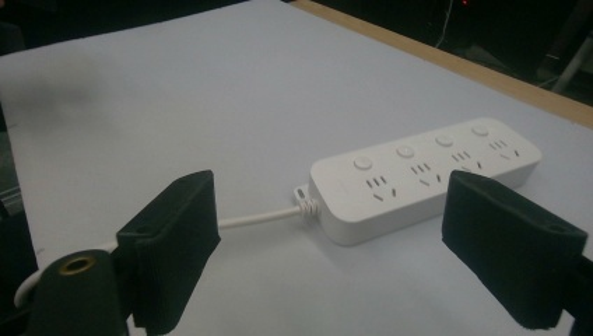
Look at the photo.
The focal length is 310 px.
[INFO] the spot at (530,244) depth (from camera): 7 centimeters
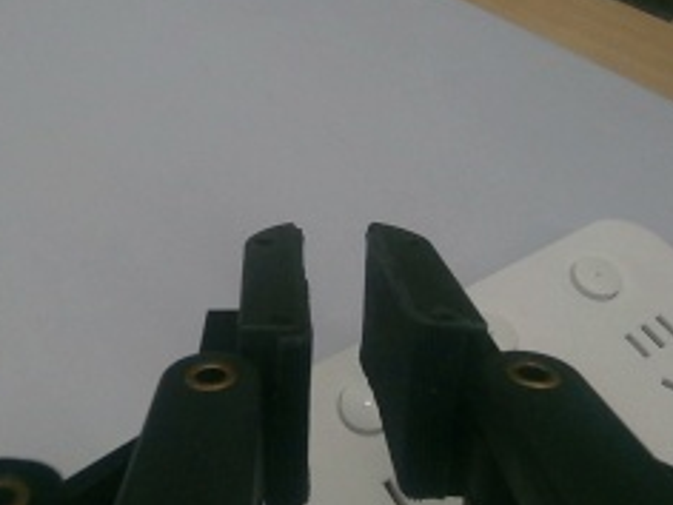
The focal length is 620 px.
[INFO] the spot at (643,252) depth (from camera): 21 centimeters
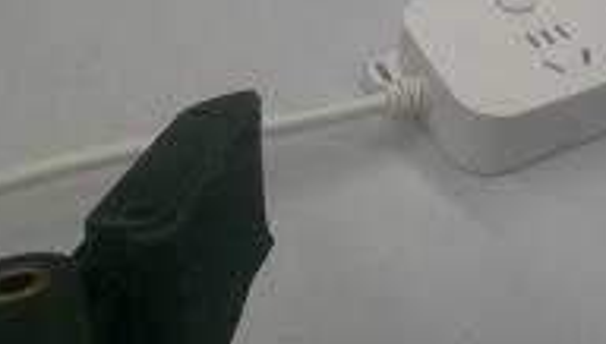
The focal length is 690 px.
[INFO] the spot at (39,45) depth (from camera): 29 centimeters
